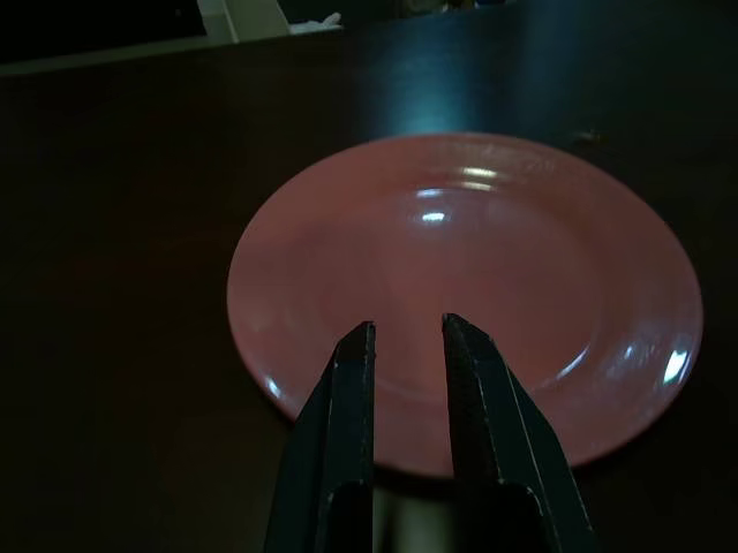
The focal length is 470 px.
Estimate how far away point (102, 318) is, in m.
0.231
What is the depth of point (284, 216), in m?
0.248
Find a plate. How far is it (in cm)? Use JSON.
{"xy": [501, 230], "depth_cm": 24.9}
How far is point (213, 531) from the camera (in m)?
0.163
